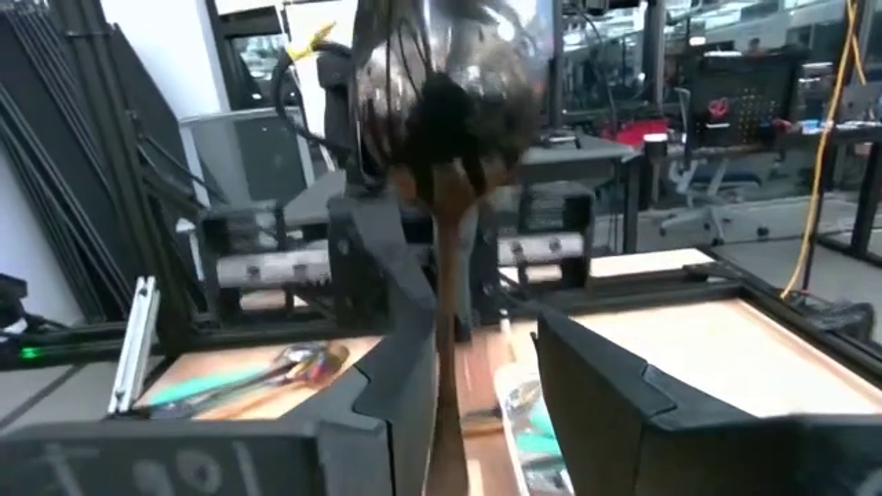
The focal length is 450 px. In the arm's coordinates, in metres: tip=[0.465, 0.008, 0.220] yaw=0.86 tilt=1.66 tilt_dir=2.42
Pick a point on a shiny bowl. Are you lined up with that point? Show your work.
Shiny bowl: pixel (448, 69)
Where the gripper would land if lowered vertically: (492, 323)
Offset right in the image ≈ -0.006 m
Offset up in the image ≈ -0.001 m
Image right, in the arm's axes = (cos(yaw), sin(yaw)) = (cos(0.86), sin(0.86)) = (0.652, 0.758)
Image up, in the arm's axes = (-sin(yaw), cos(yaw)) = (-0.758, 0.652)
Move = offset right · image right + offset up · image up = -0.006 · (0.652, 0.758) + (-0.001) · (-0.758, 0.652) = (-0.003, -0.005) m
Goal = tip + move = (0.465, 0.008) + (-0.003, -0.005) = (0.462, 0.003) m
Length of the move = √((-0.003)² + (-0.005)²) = 0.006 m
Lined up (within 0.02 m)? 0.006 < 0.02, so yes
